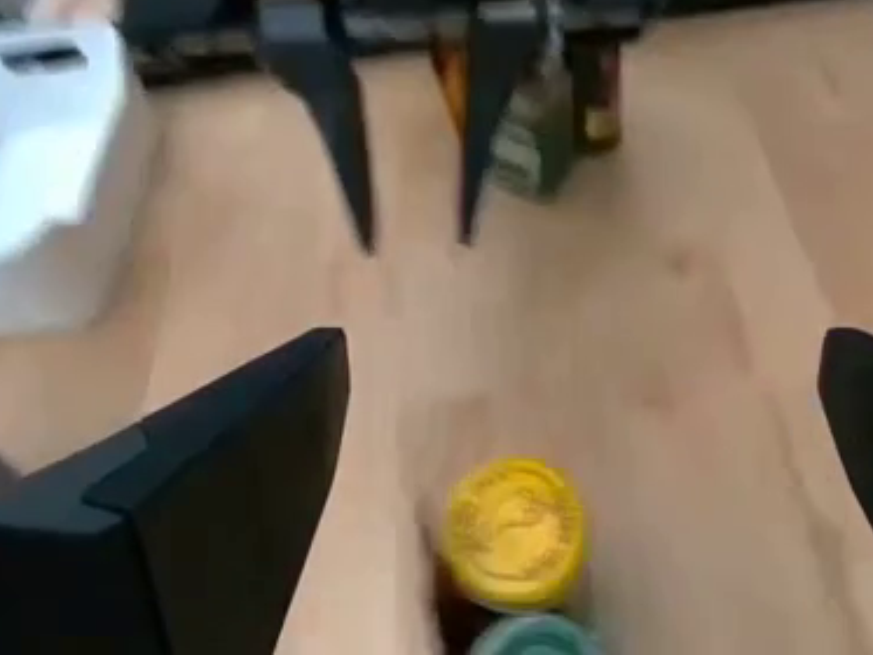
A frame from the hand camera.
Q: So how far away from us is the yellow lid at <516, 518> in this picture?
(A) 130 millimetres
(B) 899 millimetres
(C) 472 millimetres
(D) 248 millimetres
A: (D) 248 millimetres
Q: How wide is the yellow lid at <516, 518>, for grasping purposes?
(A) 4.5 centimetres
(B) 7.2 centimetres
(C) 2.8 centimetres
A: (A) 4.5 centimetres
